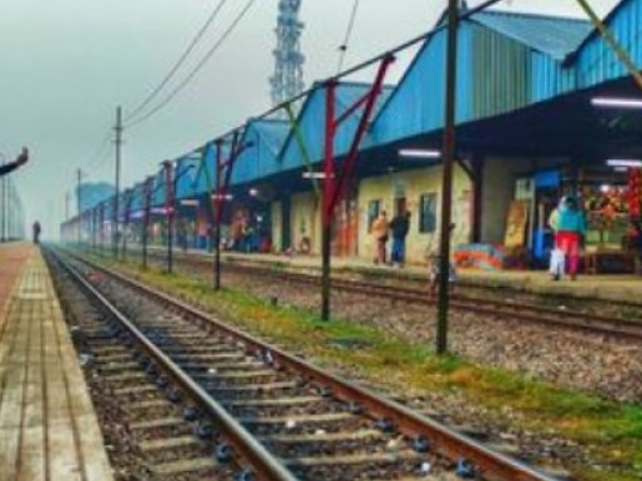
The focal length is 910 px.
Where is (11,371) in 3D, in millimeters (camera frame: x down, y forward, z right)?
(1166, 8178, -2744)

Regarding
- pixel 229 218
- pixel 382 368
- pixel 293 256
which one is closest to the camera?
pixel 382 368

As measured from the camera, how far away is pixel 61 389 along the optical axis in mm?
7396

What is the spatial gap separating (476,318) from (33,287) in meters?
9.42

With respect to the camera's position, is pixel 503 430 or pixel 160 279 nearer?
pixel 503 430

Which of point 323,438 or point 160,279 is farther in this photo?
point 160,279

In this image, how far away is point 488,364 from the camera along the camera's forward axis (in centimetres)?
1078

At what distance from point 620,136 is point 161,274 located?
15.0 m

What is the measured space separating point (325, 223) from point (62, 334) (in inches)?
215

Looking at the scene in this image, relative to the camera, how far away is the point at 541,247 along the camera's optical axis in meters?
26.7

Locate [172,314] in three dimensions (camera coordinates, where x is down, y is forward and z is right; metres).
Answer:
(1.29, 15.95, -2.58)

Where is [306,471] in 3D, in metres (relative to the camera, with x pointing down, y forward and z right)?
(1.40, 5.55, -0.09)

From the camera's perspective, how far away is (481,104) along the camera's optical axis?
2343cm

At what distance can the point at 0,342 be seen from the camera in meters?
10.1

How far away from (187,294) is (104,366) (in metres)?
11.3

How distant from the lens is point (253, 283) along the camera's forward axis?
1023 inches

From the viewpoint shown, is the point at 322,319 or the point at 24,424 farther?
the point at 322,319

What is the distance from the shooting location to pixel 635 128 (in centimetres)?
2441

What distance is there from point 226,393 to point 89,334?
501cm

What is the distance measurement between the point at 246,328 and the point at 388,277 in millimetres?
12306

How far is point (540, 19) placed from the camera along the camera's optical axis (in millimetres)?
26815

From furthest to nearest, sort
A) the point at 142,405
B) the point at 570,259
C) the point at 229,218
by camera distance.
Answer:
the point at 229,218, the point at 570,259, the point at 142,405

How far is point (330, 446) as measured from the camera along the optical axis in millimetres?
6244
